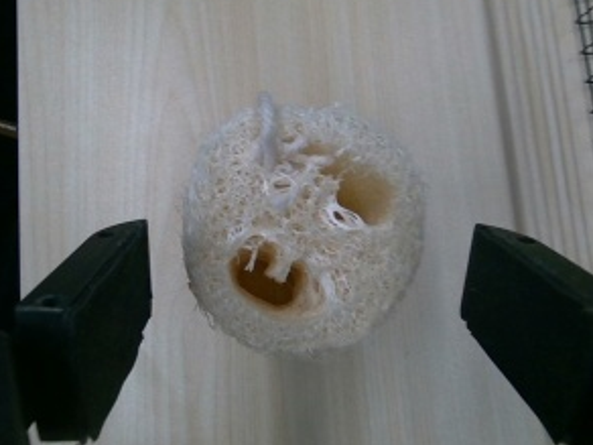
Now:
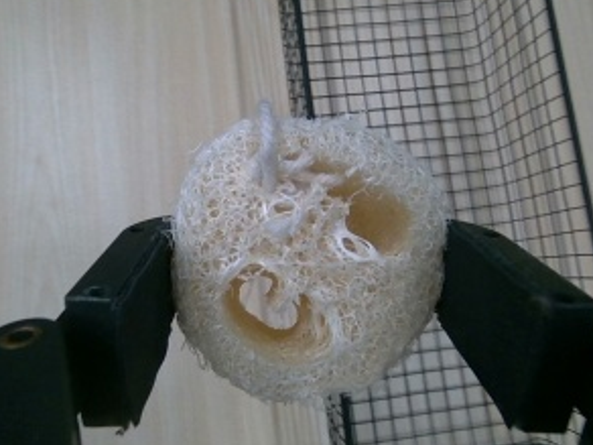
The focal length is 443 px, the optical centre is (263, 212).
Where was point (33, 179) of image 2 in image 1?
[159, 39]
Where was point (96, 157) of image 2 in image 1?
[253, 7]
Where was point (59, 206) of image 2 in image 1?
[198, 78]
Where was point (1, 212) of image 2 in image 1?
[111, 86]
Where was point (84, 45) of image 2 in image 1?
out of view
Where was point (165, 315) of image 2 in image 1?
on the gripper
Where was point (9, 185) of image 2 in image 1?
[123, 47]
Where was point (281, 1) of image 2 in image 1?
out of view
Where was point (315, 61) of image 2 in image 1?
out of view
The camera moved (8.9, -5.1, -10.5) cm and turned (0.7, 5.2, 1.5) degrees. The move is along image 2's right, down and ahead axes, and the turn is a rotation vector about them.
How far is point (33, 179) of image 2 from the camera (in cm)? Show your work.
Same point in image 1: (159, 39)
Lens distortion: small
Corrected for the turn = (159, 39) rotated by (-0.7, -5.2, -1.5) degrees = (112, 44)
Shift in y = 44 - 179 = -135 px
Pixels from centre = 44 - 212 = -168 px
Depth = (focal length * move down - pixels from centre * move ahead) / shift = (443 * (-5.1) - (-168) * (-10.5)) / (-135) = (-2259.3 - 1764) / (-135) = -4023.3 / (-135) = 29.8 cm
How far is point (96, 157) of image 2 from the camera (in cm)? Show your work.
Same point in image 1: (253, 7)
Lens distortion: small
Corrected for the turn = (253, 7) rotated by (-0.7, -5.2, -1.5) degrees = (207, 13)
Shift in y = 13 - 157 = -144 px
Pixels from centre = 13 - 212 = -199 px
Depth = (focal length * move down - pixels from centre * move ahead) / shift = (443 * (-5.1) - (-199) * (-10.5)) / (-144) = (-2259.3 - 2089.5) / (-144) = -4348.8 / (-144) = 30.2 cm
